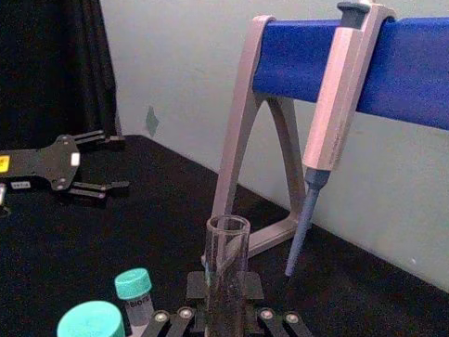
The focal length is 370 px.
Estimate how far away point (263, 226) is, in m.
0.508
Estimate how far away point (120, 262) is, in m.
0.445
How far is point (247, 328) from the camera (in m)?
0.136
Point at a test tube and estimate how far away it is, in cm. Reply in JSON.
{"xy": [232, 250], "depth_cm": 13.5}
